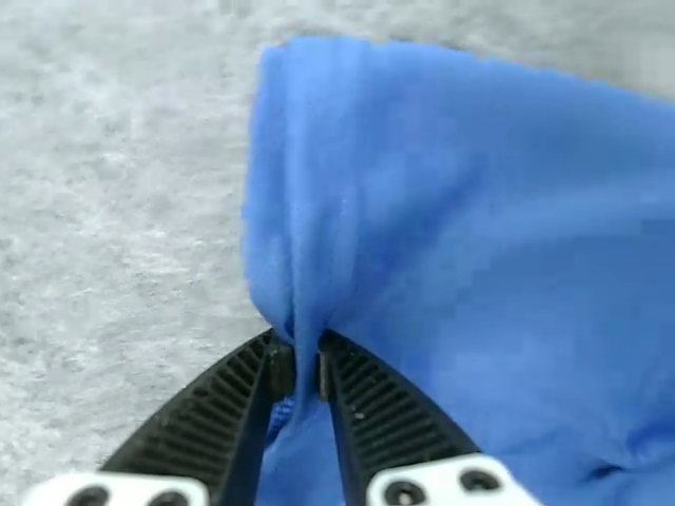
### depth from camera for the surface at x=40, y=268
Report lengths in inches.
About 5.7 inches.

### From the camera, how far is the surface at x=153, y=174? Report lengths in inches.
About 5.2 inches.

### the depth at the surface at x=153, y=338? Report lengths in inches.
About 6.1 inches.

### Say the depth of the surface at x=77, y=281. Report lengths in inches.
About 5.7 inches.

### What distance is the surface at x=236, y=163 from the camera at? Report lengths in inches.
About 5.2 inches.

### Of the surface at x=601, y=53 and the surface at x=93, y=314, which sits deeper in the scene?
The surface at x=93, y=314.

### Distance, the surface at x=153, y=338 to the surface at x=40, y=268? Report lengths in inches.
About 1.5 inches.

